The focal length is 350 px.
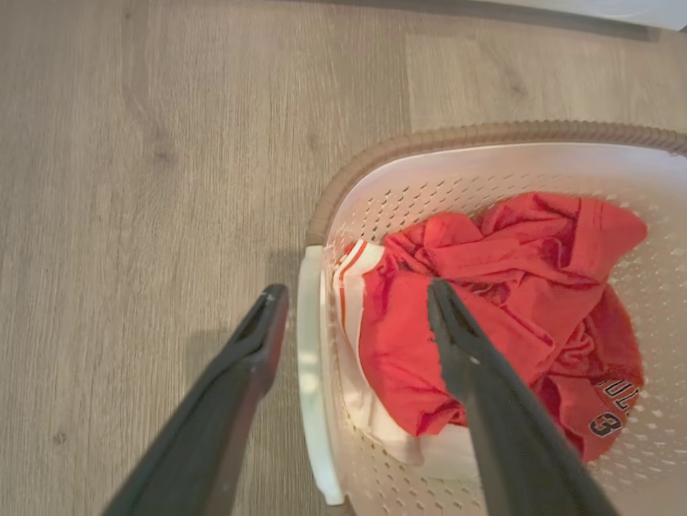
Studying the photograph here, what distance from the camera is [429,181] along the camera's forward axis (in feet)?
0.787

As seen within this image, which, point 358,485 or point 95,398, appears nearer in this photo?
point 358,485

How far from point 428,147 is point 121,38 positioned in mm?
356

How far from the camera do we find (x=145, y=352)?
304 millimetres

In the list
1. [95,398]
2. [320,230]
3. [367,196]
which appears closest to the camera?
[320,230]

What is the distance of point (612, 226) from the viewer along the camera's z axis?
26.0 cm

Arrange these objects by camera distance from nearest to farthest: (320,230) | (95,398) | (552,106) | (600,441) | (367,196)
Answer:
(320,230) < (367,196) < (600,441) < (95,398) < (552,106)

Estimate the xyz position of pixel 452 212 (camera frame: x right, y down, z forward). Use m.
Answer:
(0.092, -0.038, 0.289)

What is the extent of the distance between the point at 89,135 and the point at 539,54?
49.8cm

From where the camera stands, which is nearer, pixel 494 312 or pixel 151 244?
pixel 494 312

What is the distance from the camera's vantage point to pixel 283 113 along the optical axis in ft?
1.170

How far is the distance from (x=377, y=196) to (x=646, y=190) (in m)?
0.204

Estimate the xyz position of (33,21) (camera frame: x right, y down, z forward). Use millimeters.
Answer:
(-321, -244, 356)

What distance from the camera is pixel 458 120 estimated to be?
370 mm

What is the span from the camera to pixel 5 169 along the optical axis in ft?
1.089

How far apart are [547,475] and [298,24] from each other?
0.438 m

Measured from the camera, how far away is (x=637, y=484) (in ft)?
0.682

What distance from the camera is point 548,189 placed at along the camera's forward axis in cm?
26.7

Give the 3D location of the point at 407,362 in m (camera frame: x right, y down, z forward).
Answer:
(0.048, 0.079, 0.264)

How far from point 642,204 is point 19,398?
51.9 centimetres

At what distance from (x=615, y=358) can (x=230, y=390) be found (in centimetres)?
33.2

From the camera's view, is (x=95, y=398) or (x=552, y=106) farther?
(x=552, y=106)

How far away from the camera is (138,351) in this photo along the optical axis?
304mm
